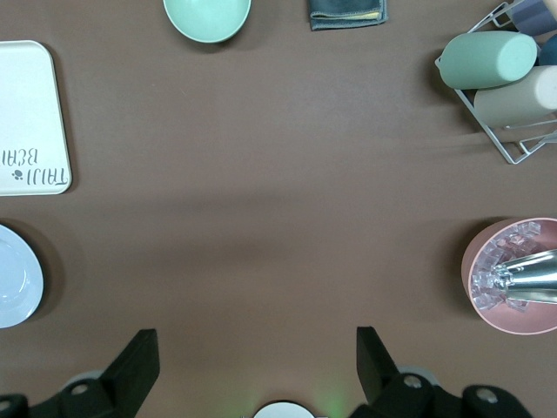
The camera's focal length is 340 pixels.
How far from the camera would you say the surface at (x=412, y=339) is? It's 65.8 centimeters away.
Could you estimate how far the surface at (x=379, y=142) is from the camera? The camera is 58.6 centimeters from the surface at (x=379, y=142).
What is the depth value of the surface at (x=459, y=220)? I'd estimate 60.6 centimeters.
